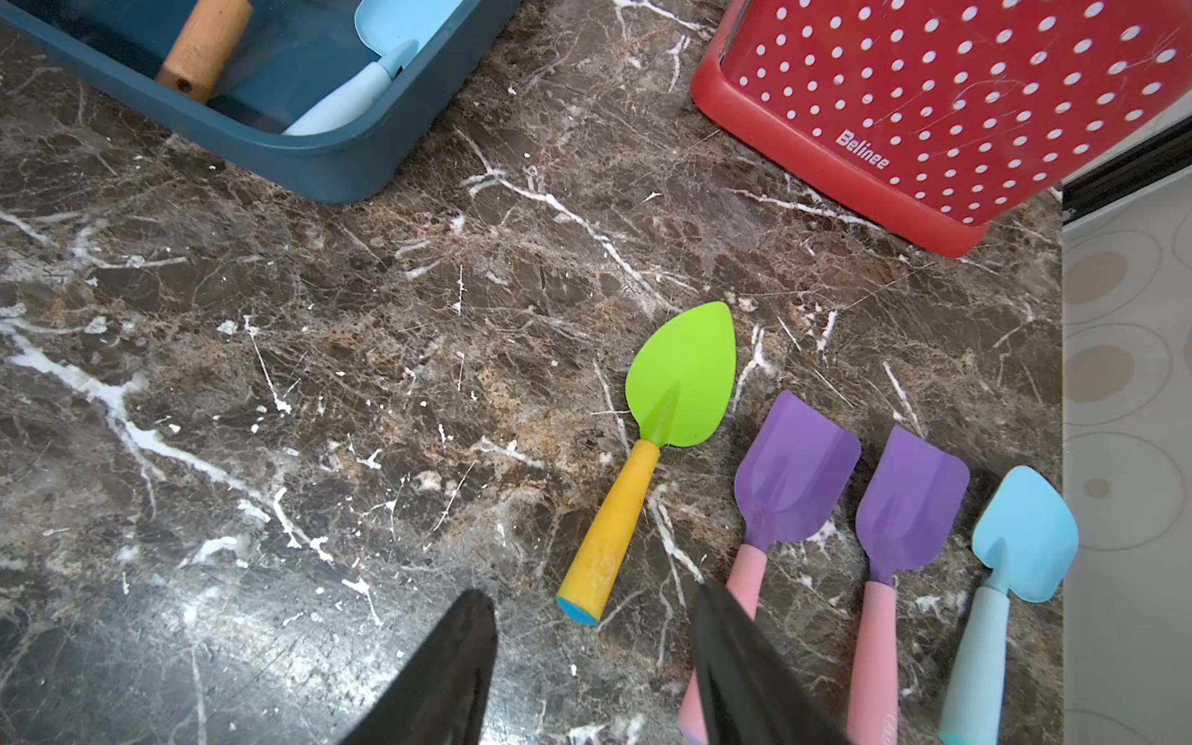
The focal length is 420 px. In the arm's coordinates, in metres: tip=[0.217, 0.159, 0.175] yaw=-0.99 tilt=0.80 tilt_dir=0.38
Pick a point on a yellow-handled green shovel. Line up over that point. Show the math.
Yellow-handled green shovel: at (652, 444)
Where the gripper would land: (540, 550)
Error right in the image ≈ 0.068 m
Error up in the image ≈ 0.060 m
Image right, in the arm's axes = (cos(yaw), sin(yaw)) = (cos(-0.99), sin(-0.99)) = (0.549, -0.836)
Image up, in the arm's axes = (-sin(yaw), cos(yaw)) = (0.836, 0.549)
Move = error right × image right + error up × image up = 0.068 × (0.549, -0.836) + 0.060 × (0.836, 0.549) = (0.087, -0.024) m
Goal = tip + move = (0.217, 0.159) + (0.087, -0.024) = (0.304, 0.135) m
Length of the move = √(0.087² + (-0.024)²) = 0.090 m
Lined up already (within 0.02 m)? 0.090 ≥ 0.02, so no
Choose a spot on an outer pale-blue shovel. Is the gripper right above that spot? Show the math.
Outer pale-blue shovel: at (1022, 534)
Where the gripper would land: (540, 550)
Error right in the image ≈ 0.352 m
Error up in the image ≈ 0.011 m
Image right, in the arm's axes = (cos(yaw), sin(yaw)) = (cos(-0.99), sin(-0.99)) = (0.549, -0.836)
Image up, in the arm's axes = (-sin(yaw), cos(yaw)) = (0.836, 0.549)
Move = error right × image right + error up × image up = 0.352 × (0.549, -0.836) + 0.011 × (0.836, 0.549) = (0.202, -0.288) m
Goal = tip + move = (0.217, 0.159) + (0.202, -0.288) = (0.419, -0.129) m
Length of the move = √(0.202² + (-0.288)²) = 0.352 m
Lined up (within 0.02 m)? 0.352 ≥ 0.02, so no
